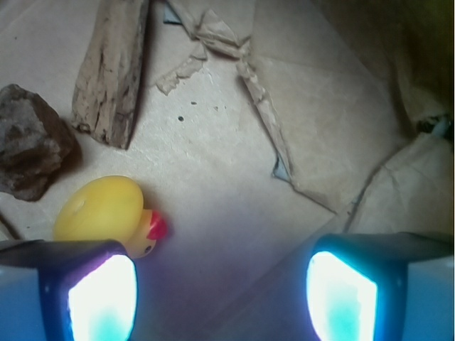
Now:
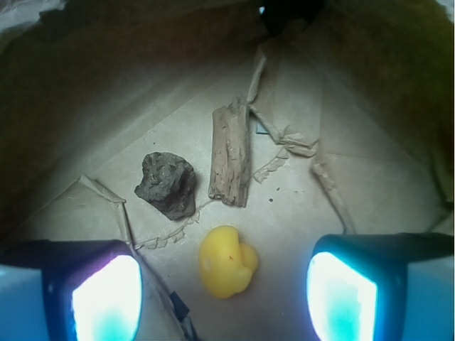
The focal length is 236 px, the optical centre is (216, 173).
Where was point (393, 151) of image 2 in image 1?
[346, 60]
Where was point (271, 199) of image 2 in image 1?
[180, 118]
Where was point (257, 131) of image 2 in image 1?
[164, 19]
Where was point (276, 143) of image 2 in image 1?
[192, 39]
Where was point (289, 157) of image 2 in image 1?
[209, 58]
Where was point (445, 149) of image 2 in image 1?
[411, 58]
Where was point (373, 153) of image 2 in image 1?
[321, 61]
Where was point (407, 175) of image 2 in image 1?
[361, 92]
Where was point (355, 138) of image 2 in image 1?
[299, 39]
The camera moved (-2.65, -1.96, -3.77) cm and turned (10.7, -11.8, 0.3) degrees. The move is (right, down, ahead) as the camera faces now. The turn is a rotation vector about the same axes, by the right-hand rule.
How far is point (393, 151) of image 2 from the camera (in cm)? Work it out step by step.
Same point in image 1: (346, 60)
Lens distortion: too large to triangulate
Depth by eye: about 13.2 cm
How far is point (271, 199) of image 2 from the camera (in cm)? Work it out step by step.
Same point in image 1: (180, 118)
Lens distortion: small
Corrected for the turn = (180, 118) rotated by (-10.7, 11.8, -0.3) degrees = (229, 164)
Disparity in x = 229 - 271 = -42 px
Pixels from centre = 229 - 216 = 13 px
Depth = (focal length * move right - pixels from centre * move ahead) / disparity = (236 * (-2.65) - 13 * (-3.77)) / (-42) = (-625.4 - (-49.01)) / (-42) = -576.39 / (-42) = 13.7 cm
